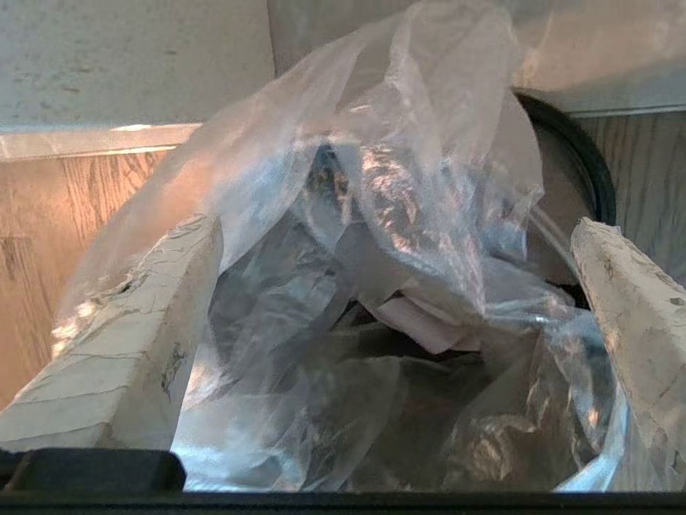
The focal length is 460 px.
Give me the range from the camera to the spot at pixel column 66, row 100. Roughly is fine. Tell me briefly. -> I'd say 0.31 m.
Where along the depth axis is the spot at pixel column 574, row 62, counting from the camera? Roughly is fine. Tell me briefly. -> Roughly 0.40 m from the viewpoint.
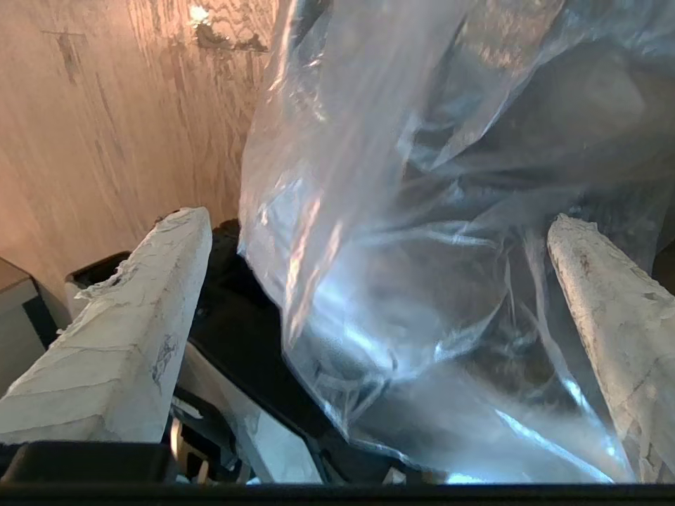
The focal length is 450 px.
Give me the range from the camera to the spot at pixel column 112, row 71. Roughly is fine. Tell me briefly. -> I'd say 0.73 m.
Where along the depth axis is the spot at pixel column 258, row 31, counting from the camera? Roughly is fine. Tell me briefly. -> Roughly 0.54 m from the viewpoint.
